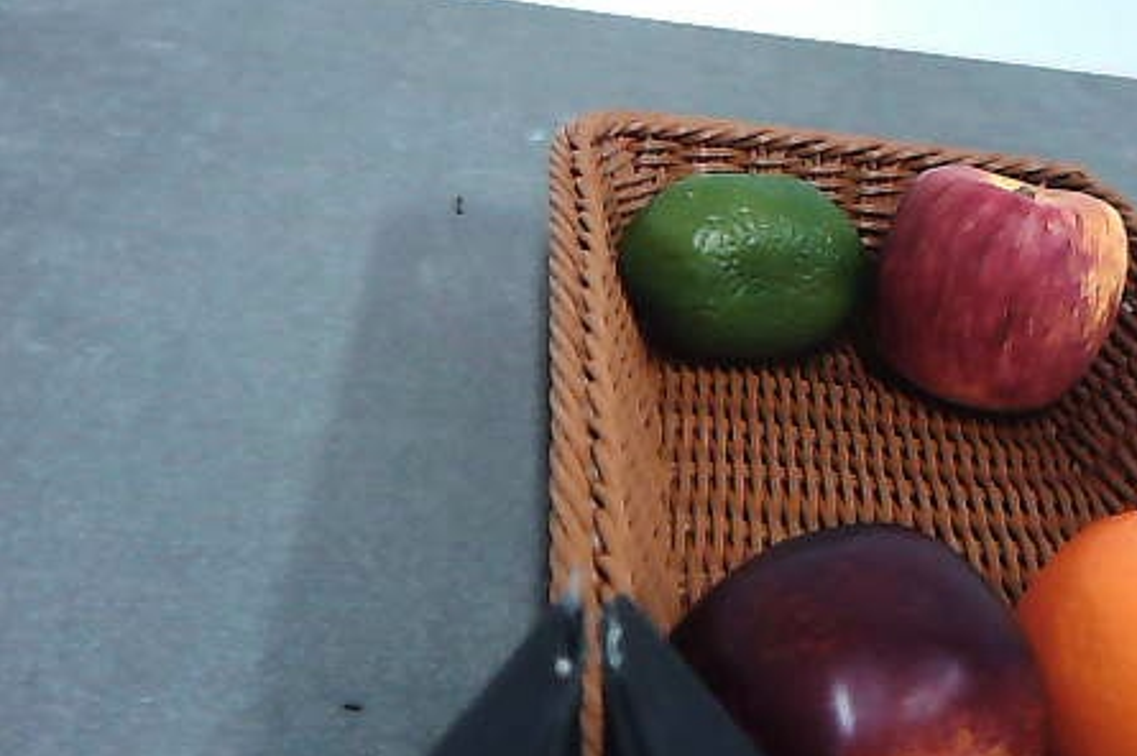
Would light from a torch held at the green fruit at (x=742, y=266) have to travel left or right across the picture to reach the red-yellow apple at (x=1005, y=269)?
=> right
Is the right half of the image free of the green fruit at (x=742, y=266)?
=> no
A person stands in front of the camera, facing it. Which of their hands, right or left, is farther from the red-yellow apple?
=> right
